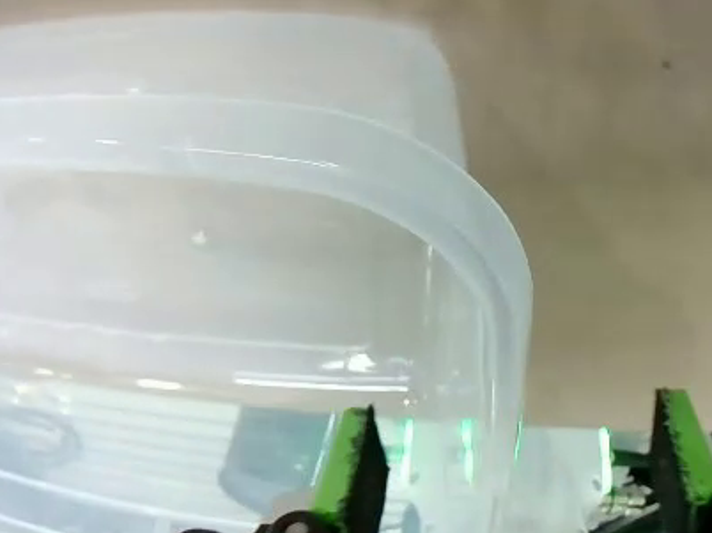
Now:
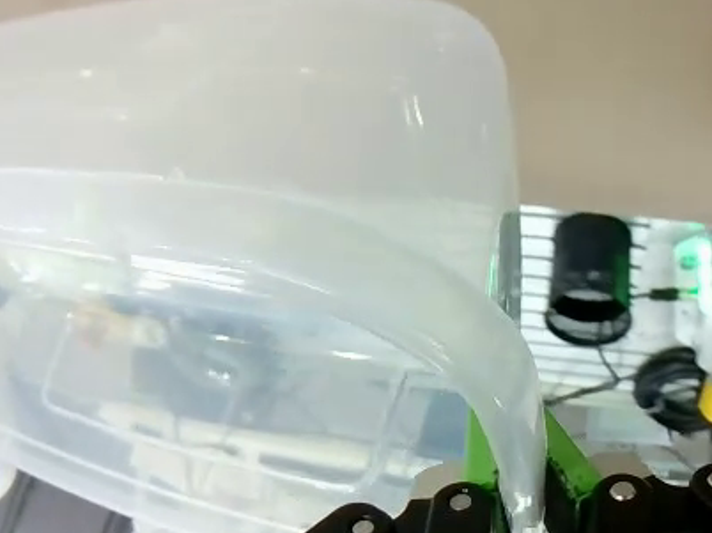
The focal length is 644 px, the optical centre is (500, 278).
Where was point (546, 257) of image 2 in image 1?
hidden
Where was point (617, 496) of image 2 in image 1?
on the gripper
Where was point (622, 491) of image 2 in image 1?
on the gripper
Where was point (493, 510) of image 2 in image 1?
on the gripper
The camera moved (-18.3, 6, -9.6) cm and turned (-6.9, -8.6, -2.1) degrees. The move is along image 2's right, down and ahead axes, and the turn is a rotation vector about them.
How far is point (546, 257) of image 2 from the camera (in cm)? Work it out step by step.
Same point in image 1: hidden, so can't triangulate
Depth ≈ 65.2 cm
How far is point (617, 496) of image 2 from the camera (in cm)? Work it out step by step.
Same point in image 1: it moves with the camera, so can't triangulate
Depth ≈ 10.6 cm
